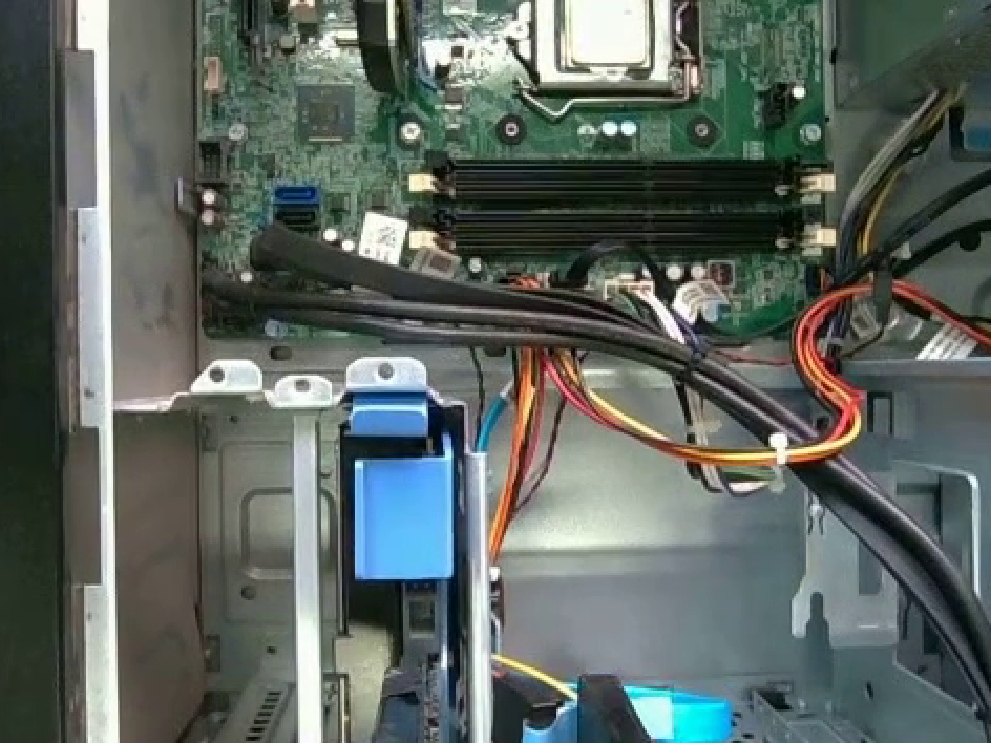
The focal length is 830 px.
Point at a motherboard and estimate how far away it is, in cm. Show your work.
Location: (332, 114)
Endpoints: (200, 96), (824, 96)
Span in the image = 824 - 200 = 624 px
Physical span ≈ 24.4 cm
Distance from the camera = focal length * physical span / span in the image = 830 * 24.4 / 624 = 32.5 cm
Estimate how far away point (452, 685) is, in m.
0.19
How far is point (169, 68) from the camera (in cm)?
28.2
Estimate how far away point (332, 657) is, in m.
0.18
